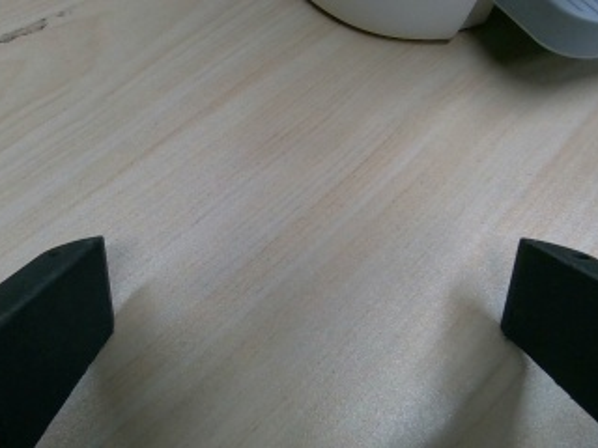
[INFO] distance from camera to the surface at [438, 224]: 0.11 m.
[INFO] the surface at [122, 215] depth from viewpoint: 0.11 m.
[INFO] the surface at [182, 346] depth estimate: 0.09 m.
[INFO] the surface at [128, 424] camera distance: 0.09 m.
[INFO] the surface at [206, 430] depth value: 0.09 m.
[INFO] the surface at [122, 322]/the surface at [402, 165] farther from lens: The surface at [402, 165].
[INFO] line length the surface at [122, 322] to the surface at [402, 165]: 0.09 m.
